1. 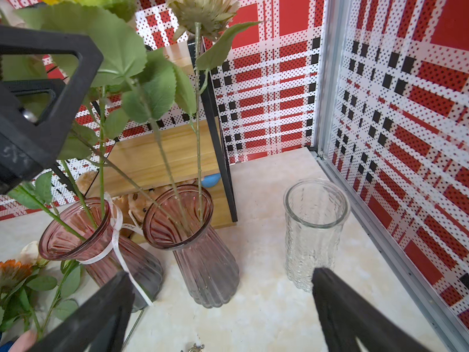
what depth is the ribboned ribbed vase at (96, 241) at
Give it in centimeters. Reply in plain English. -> Roughly 25.9 cm from the viewpoint.
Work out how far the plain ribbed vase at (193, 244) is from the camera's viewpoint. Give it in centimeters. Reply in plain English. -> The depth is 23.0 cm.
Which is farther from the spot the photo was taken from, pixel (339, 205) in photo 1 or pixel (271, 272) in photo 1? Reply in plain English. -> Pixel (271, 272) in photo 1 is more distant.
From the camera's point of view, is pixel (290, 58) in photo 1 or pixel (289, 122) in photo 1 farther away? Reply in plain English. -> I'd go with pixel (289, 122) in photo 1.
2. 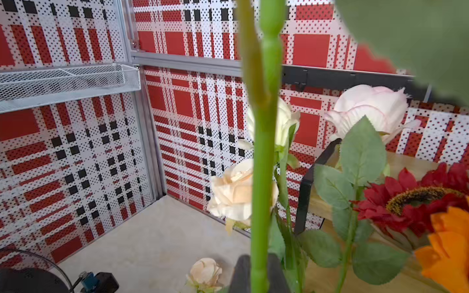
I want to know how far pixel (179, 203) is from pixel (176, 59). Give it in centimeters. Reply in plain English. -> About 45.8 cm, straight-line.
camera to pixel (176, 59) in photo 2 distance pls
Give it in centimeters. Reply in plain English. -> It's 57.8 cm away.
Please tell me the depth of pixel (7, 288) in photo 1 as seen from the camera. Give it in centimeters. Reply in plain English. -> 40.7 cm from the camera.
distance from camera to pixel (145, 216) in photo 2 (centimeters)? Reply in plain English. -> 75.0 cm or so.
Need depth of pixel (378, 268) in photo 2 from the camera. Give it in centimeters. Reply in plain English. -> Its depth is about 18.2 cm.
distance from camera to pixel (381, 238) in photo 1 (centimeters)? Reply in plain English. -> 45.8 cm.
